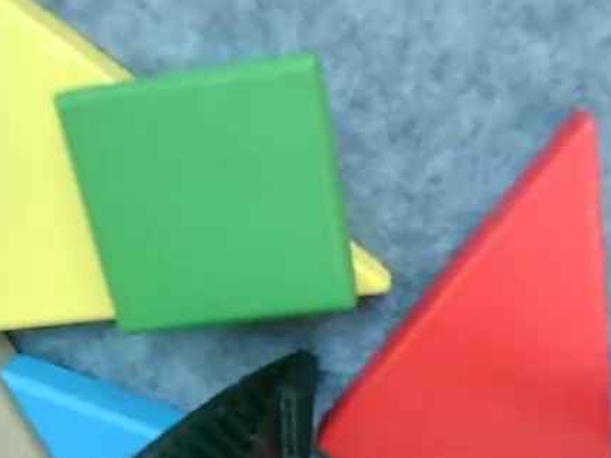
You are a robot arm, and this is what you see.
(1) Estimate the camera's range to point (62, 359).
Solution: Point (62, 359) sits about 11.5cm away.
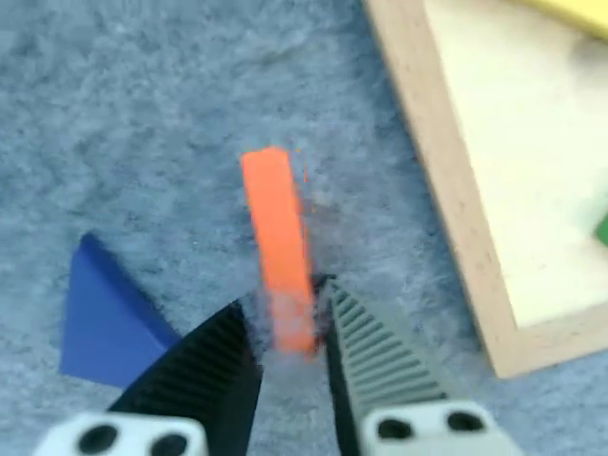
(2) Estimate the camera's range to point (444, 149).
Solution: Point (444, 149) sits about 8.9cm away.
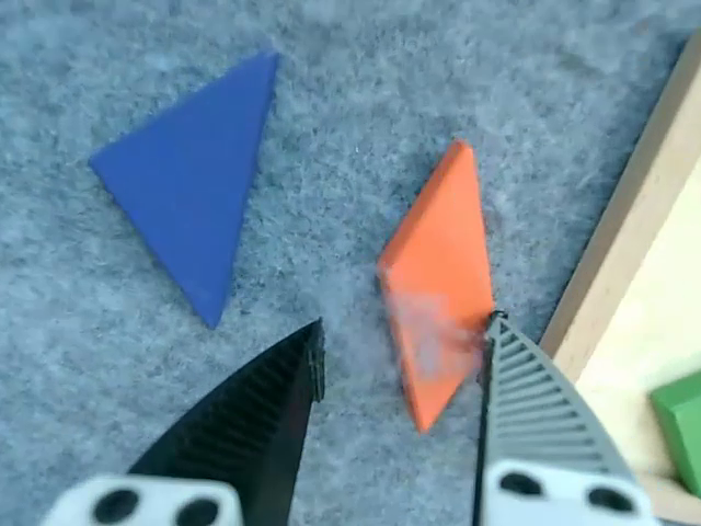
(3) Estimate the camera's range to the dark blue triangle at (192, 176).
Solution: The dark blue triangle at (192, 176) sits about 10.3cm away.
